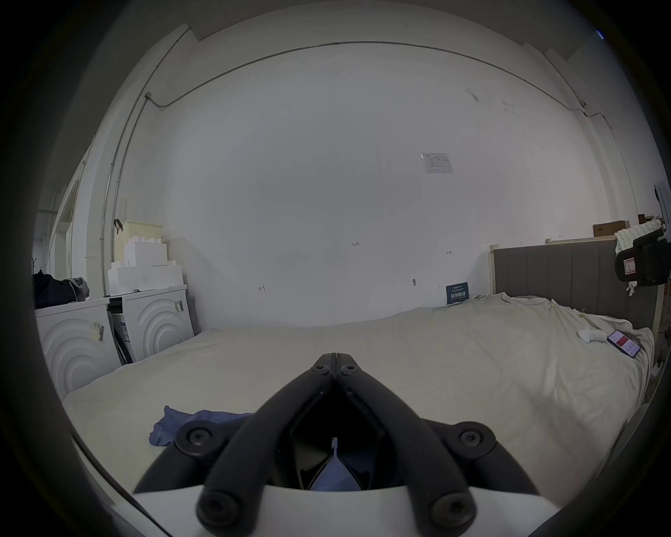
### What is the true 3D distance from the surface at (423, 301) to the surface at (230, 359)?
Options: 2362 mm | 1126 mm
1126 mm

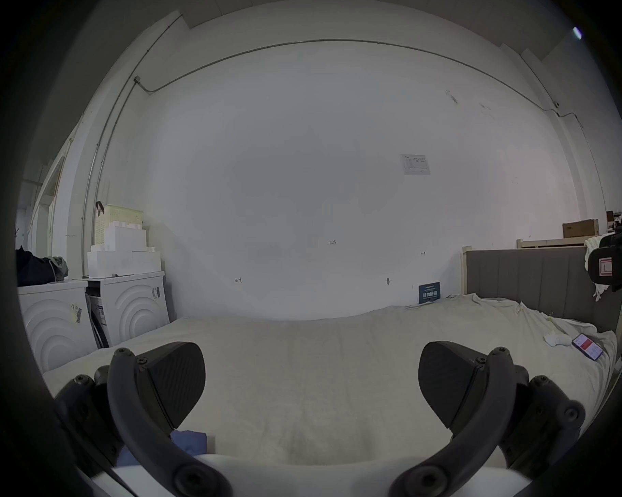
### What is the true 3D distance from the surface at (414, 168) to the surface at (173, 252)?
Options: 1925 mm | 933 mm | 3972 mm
1925 mm

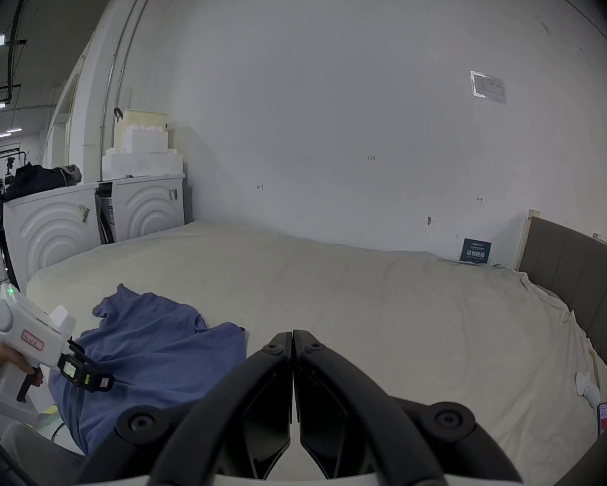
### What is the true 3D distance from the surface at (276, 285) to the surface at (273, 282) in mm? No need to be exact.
19 mm

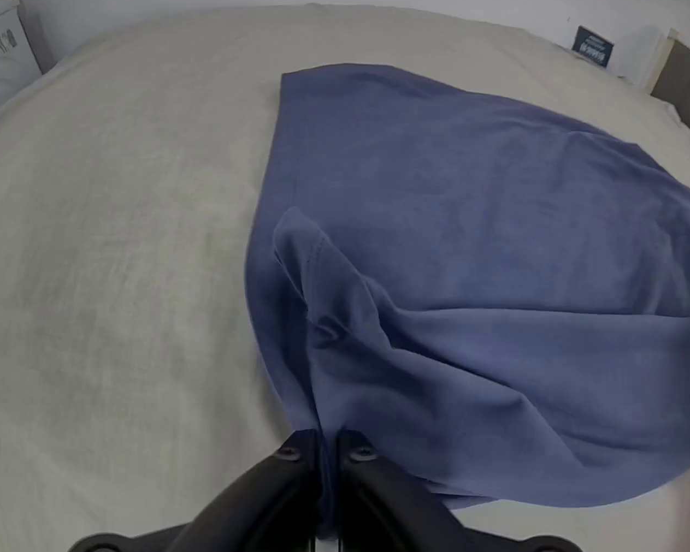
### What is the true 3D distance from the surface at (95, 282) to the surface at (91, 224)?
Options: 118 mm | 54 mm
54 mm

